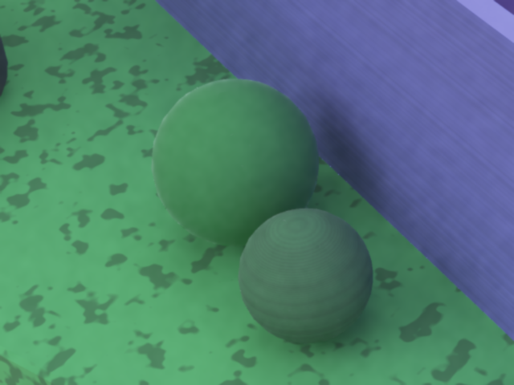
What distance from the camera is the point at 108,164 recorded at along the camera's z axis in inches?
27.10

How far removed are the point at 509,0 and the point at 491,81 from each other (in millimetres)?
112

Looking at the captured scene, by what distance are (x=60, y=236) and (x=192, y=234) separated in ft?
0.158

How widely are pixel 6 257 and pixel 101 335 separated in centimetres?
6.0

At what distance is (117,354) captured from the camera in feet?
1.989

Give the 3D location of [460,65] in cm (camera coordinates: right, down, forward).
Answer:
(5.9, -3.7, 53.7)

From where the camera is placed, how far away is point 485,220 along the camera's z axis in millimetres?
566

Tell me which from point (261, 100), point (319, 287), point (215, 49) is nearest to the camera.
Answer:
point (319, 287)

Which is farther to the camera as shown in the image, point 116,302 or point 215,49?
point 215,49

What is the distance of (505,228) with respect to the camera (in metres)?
0.555

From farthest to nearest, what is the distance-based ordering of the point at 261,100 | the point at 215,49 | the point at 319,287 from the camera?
the point at 215,49 > the point at 261,100 > the point at 319,287

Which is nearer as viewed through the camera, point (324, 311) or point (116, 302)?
point (324, 311)

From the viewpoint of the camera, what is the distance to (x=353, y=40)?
600mm

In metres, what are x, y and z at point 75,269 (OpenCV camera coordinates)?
(-0.063, 0.027, 0.643)

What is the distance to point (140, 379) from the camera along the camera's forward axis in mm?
595

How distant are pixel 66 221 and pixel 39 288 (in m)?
0.036

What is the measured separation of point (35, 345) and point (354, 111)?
0.432 feet

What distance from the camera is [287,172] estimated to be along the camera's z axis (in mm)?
608

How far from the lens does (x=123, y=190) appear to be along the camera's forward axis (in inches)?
26.55

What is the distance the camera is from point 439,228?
1.971 feet

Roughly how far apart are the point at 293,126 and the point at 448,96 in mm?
75

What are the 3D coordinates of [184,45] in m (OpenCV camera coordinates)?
(-0.029, -0.059, 0.743)
